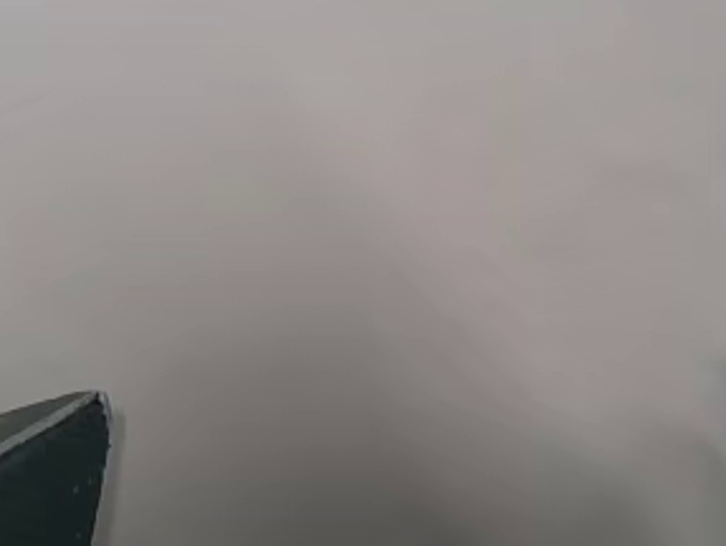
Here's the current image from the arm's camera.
The surface at 388,360 — depth? Answer: The camera is 11.3 cm from the surface at 388,360.
Distance of the surface at 421,251 from the lens? Answer: Roughly 12.3 cm.
How far off is the surface at 383,130 from whoever took this picture? Answer: Somewhere near 13.7 cm.
please estimate depth for the surface at 342,279 Answer: It's about 12.0 cm away.
What's the distance to the surface at 484,233 from the camera position? Answer: Roughly 12.5 cm from the viewpoint.
More than 19 cm between the camera and the surface at 562,302? Answer yes or no. Answer: No.
